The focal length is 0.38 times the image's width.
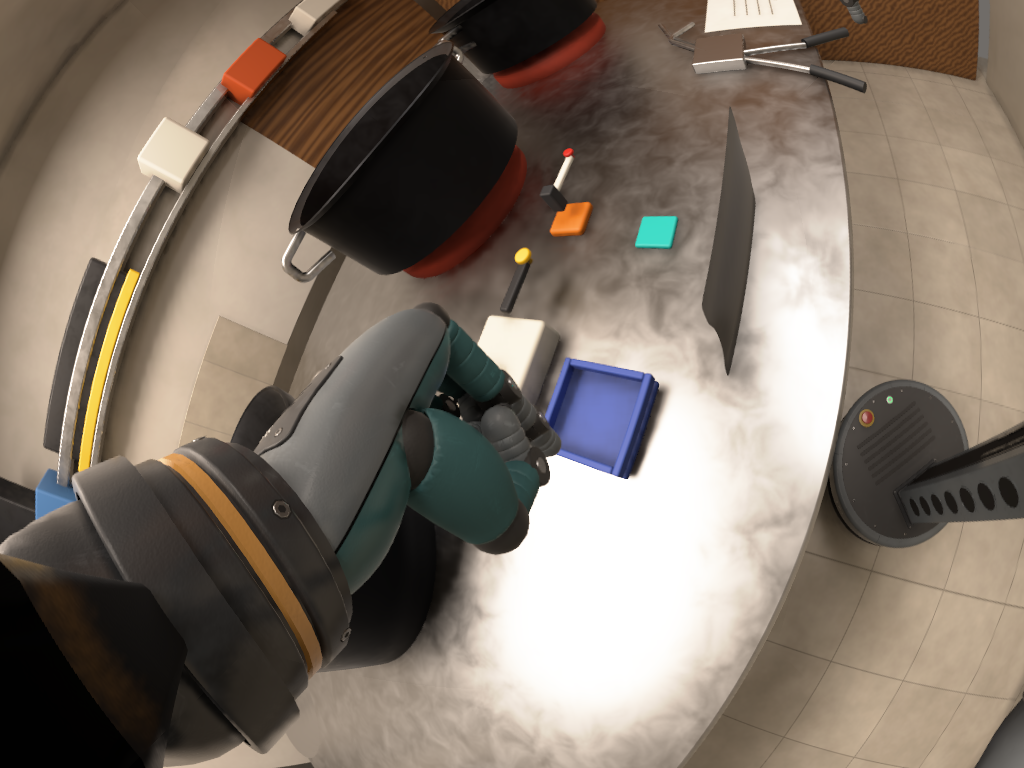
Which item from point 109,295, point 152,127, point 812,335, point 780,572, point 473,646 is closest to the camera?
point 780,572

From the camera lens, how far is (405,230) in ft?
2.242

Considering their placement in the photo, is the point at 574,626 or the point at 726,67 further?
the point at 726,67

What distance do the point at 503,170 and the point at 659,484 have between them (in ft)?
2.073

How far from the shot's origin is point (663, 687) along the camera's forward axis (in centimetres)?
33.5

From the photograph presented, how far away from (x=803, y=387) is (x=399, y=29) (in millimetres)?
2192

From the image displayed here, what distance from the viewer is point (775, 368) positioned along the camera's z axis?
1.267ft

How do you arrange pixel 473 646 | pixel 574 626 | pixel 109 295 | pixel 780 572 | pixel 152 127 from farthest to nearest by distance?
1. pixel 152 127
2. pixel 109 295
3. pixel 473 646
4. pixel 574 626
5. pixel 780 572

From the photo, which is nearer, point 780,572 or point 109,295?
point 780,572

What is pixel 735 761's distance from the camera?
68.4 centimetres

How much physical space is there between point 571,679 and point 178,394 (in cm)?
152.8

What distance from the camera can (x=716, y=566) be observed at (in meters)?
0.359

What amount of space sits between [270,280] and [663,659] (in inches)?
64.09

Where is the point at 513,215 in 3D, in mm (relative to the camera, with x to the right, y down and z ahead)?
(3, -358, 775)

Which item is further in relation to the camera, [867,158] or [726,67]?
[867,158]

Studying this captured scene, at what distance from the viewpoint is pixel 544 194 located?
1.931 feet

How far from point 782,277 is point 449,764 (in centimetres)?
91.7

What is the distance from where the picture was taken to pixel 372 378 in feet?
0.316

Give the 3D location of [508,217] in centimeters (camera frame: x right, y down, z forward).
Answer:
(-0.7, -35.6, 78.3)

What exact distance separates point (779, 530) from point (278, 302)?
1.642m

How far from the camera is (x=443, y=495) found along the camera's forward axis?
99 mm

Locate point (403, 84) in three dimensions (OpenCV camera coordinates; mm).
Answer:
(-287, -793, 791)

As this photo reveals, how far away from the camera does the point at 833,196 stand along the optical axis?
37.3 cm
